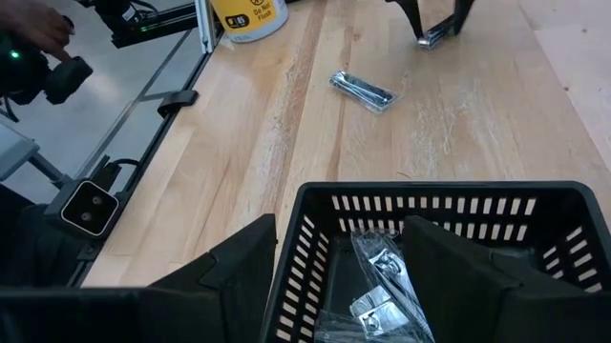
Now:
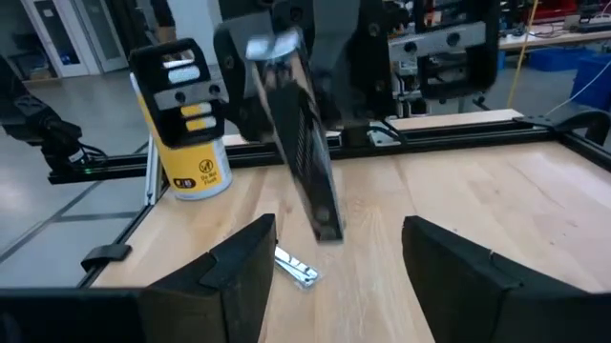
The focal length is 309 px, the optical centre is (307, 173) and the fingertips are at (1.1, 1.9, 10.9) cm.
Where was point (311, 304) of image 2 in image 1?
[387, 125]
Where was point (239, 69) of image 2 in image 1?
out of view
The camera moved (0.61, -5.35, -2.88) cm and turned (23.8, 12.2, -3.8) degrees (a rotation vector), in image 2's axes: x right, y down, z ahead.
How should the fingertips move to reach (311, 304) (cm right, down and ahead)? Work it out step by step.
Same point in image 1: (387, 125)
Lens distortion: small
With the camera's turn undone = (387, 125) rotated by (-23.8, -12.2, 3.8) degrees = (318, 259)
Parallax in y = 259 − 304 = -45 px
Pixels from centre = 259 − 173 = 86 px
Depth = (focal length × move down − pixels from centre × move ahead) / parallax = (309 × (-5.35) − 86 × (-2.88)) / (-45) = (-1653.15 − (-247.68)) / (-45) = -1405.47 / (-45) = 31.2 cm
Right of the camera = (x − centre x) × depth / focal length = (311 − 307) × 31.2 / 309 = 0.4 cm
Down from the camera = (y − centre y) × depth / focal length = (304 − 173) × 31.2 / 309 = 13.2 cm
Offset = (right, down, depth) − fingertips = (0.4, 13.2, 31.2) − (1.1, 1.9, 10.9) = (-0.7, 11.3, 20.3) cm
Is that point where the fingertips would close? no
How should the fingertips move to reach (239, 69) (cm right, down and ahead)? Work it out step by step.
Same point in image 1: out of view, so can't triangulate
Depth by eye ≈ 14.3 cm
Right of the camera = (x − centre x) × depth / focal length = (239 − 307) × 14.3 / 309 = -3.1 cm
Down from the camera = (y − centre y) × depth / focal length = (69 − 173) × 14.3 / 309 = -4.8 cm
Offset = (right, down, depth) − fingertips = (-3.1, -4.8, 14.3) − (1.1, 1.9, 10.9) = (-4.2, -6.7, 3.4) cm
Is that point where the fingertips would close? no
